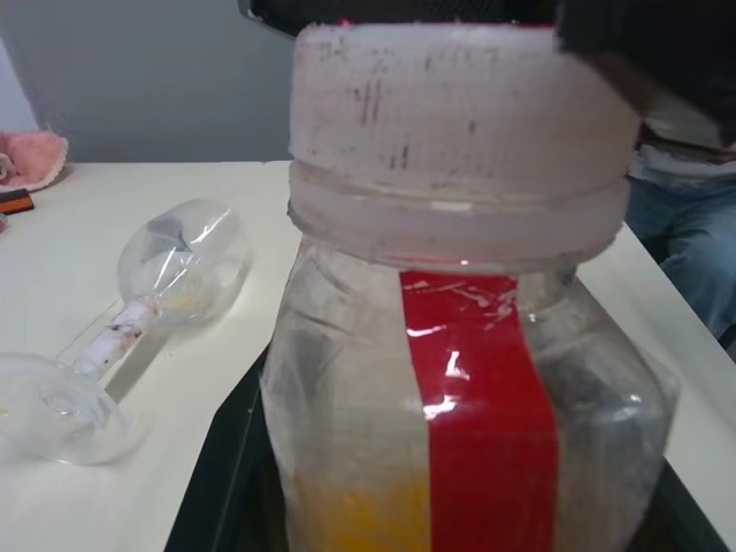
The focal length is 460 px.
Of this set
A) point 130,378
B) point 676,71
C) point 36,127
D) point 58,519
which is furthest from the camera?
point 36,127

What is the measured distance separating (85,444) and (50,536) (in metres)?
0.037

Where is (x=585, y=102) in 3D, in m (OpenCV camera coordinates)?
(0.031, -0.025, 0.063)

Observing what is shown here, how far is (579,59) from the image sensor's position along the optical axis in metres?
0.058

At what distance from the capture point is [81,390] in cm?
19.1

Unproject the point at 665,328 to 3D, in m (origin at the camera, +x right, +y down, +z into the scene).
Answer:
(0.194, 0.032, 0.289)

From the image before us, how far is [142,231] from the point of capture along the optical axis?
11.13 inches

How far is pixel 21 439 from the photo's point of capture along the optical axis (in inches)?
8.15

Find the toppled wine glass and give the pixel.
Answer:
(174,270)

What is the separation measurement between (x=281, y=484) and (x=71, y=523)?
0.598 ft

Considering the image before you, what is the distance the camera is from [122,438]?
0.205 metres

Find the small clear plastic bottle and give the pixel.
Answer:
(460, 392)

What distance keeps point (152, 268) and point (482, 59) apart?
0.850 ft

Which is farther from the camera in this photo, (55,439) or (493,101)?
(55,439)

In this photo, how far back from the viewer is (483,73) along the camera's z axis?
0.200 ft

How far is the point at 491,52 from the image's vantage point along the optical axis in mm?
60

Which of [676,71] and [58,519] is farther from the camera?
[58,519]

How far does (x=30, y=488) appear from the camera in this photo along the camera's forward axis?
201mm

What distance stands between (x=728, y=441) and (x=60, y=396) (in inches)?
12.14
